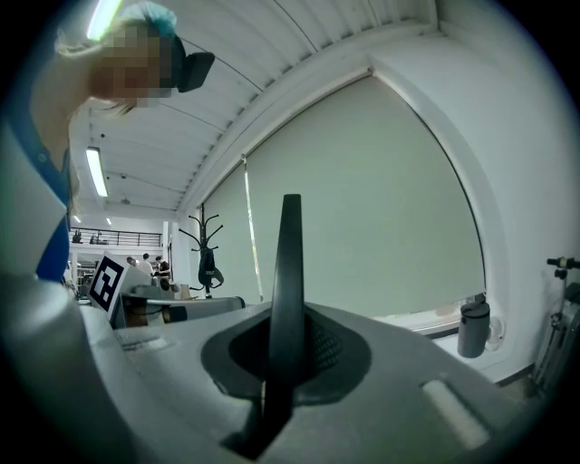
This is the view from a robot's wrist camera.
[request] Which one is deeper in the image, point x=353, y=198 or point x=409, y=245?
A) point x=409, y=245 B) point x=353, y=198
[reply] B
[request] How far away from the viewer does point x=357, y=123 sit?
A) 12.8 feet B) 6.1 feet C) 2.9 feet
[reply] C
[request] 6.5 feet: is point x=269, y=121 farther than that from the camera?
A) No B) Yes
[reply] A
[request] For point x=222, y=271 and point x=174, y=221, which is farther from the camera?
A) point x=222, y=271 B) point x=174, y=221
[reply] B
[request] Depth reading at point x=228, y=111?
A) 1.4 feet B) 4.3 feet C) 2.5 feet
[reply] B
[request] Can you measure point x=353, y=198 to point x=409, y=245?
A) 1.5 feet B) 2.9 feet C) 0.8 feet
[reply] A
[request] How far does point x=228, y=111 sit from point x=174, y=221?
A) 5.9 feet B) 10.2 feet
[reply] B
